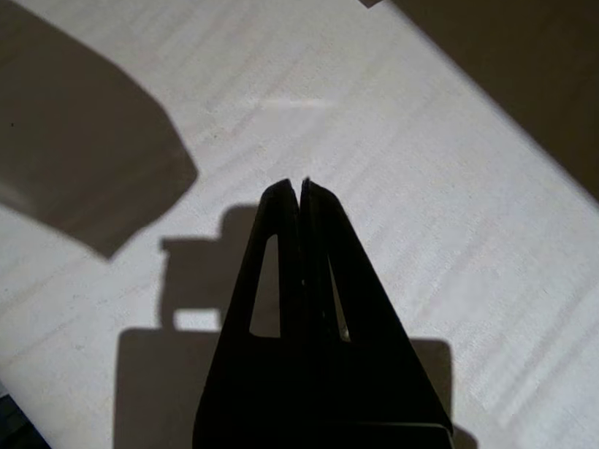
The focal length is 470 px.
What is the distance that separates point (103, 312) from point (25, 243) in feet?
0.12

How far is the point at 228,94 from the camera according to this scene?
6.74 inches

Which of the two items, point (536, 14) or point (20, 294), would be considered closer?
point (20, 294)

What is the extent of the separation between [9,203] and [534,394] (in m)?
0.19

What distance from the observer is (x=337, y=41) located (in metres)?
0.18

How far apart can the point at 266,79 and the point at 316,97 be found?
0.02 metres

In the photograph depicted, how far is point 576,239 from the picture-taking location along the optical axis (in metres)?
0.17

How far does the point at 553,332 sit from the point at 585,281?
2.1cm

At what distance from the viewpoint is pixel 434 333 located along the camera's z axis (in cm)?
16.7

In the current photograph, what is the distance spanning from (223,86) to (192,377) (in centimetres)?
10.4

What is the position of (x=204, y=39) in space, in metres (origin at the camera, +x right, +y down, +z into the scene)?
(-0.036, -0.070, 0.173)

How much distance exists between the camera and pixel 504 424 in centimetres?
16.5

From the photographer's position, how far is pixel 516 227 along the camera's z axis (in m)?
0.17

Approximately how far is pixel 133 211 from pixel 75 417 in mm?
73

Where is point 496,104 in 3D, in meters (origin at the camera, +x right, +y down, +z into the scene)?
(0.072, -0.045, 0.178)

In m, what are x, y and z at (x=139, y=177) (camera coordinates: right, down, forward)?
(-0.058, -0.017, 0.165)

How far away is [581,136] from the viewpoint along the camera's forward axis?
17.9 centimetres

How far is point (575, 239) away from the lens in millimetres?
174

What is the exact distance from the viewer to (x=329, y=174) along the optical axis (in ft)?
0.56
